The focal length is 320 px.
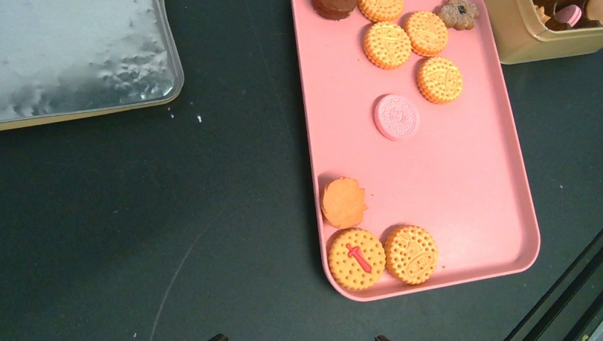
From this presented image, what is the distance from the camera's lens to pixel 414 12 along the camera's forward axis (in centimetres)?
33.4

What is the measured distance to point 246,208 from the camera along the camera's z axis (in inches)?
9.98

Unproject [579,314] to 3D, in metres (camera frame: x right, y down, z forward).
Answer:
(0.275, 0.142, 0.314)

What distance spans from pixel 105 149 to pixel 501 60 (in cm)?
39.2

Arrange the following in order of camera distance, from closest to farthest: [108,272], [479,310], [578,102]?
[108,272] → [479,310] → [578,102]

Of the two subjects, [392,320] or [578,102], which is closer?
[392,320]

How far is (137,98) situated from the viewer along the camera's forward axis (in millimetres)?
245

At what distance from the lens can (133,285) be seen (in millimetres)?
223

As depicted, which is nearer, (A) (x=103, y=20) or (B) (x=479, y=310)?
(A) (x=103, y=20)

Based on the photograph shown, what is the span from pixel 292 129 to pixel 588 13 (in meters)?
0.34

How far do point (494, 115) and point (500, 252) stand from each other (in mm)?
140

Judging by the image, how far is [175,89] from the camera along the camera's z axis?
0.25 meters

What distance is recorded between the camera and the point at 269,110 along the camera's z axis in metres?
0.28

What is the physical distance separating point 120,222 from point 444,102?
0.978 feet

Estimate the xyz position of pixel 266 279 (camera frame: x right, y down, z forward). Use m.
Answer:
(-0.027, 0.084, 0.246)

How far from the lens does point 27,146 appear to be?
0.734 feet

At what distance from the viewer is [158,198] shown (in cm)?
23.8

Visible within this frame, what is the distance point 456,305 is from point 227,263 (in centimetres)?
20.4

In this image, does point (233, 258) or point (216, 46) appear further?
point (216, 46)

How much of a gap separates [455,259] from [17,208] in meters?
0.34

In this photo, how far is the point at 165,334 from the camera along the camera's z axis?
0.22m

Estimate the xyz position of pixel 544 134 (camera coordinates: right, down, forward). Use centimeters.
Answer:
(26.6, -3.9, 35.2)

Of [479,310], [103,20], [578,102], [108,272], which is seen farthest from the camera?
[578,102]
